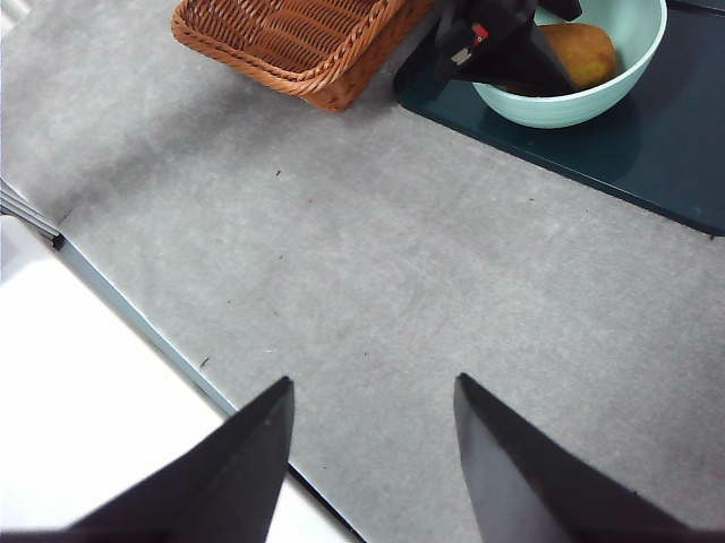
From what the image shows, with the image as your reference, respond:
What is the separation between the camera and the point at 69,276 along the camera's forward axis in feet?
1.42

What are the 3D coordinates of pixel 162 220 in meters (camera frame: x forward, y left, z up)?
(0.426, 0.174, 0.042)

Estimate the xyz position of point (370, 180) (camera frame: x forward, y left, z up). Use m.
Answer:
(0.380, 0.000, 0.067)

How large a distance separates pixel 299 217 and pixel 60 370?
21.7cm

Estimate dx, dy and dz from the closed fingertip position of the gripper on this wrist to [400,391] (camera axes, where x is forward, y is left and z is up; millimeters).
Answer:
(186, -17, -44)

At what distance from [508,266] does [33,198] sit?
44.5 cm

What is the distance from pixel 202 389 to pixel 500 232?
0.23 meters

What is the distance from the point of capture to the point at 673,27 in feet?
1.16

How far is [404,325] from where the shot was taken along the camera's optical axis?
325 mm

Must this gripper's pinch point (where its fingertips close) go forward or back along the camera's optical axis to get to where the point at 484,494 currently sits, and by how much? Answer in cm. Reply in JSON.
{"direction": "back", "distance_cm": 2.4}

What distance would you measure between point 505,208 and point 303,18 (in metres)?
0.28

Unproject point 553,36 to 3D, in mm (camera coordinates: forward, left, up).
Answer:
(321, -114, 146)

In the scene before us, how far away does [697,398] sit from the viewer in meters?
0.26

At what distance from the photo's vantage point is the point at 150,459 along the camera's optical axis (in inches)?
13.35

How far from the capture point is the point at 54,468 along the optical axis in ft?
1.17

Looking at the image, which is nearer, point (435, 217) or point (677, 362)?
point (677, 362)

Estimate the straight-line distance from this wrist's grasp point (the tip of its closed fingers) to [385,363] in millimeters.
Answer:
198

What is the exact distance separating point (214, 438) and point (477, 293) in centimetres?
24.8

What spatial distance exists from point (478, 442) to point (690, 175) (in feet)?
0.92

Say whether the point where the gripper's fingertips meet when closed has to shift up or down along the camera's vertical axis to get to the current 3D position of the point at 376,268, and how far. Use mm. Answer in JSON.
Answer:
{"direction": "up", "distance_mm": 31}

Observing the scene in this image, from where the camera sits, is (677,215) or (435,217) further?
(435,217)

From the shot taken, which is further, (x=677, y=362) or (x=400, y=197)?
(x=400, y=197)

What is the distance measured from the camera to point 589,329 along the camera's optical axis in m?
0.29

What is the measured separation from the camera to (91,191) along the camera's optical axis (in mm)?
467

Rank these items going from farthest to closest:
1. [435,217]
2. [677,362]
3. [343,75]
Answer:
[343,75], [435,217], [677,362]

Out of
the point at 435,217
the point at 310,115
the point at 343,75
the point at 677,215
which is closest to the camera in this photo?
the point at 677,215

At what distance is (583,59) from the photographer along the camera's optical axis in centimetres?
31.2
